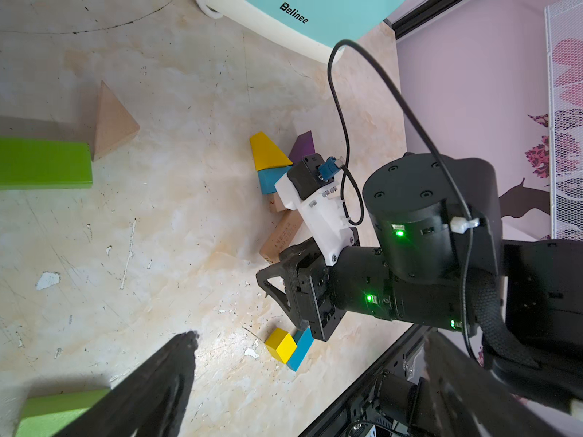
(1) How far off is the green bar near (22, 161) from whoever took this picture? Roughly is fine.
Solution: 17 centimetres.
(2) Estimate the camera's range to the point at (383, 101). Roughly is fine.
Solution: 56 centimetres.
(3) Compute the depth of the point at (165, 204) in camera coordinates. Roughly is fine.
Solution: 25 centimetres.
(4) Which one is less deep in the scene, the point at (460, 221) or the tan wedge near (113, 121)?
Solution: The point at (460, 221).
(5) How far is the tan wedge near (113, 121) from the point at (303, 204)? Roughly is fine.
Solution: 17 centimetres.
